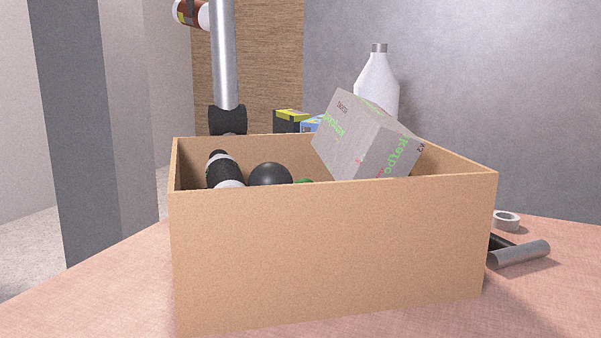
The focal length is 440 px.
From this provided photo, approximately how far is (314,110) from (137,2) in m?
0.774

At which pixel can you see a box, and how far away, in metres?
(364, 140), 0.549 metres

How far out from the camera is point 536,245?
0.670 m

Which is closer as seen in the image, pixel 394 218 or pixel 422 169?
pixel 394 218

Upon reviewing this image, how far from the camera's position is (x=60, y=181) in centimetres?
170.3

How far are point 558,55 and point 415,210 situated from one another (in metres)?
0.769

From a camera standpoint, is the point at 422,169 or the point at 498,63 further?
the point at 498,63

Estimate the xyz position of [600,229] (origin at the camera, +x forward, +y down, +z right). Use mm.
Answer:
(793, 108, 535)

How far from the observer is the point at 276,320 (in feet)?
1.678

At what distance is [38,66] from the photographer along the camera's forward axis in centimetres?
159.2

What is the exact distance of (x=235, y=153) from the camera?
705mm

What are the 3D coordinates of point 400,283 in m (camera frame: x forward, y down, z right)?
(0.539, 0.139, 0.121)

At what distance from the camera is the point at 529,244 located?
0.670 metres

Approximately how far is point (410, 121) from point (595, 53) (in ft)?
1.455

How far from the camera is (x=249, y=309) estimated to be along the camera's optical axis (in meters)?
0.499

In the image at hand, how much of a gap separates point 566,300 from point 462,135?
0.654m

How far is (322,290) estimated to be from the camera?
1.690 feet
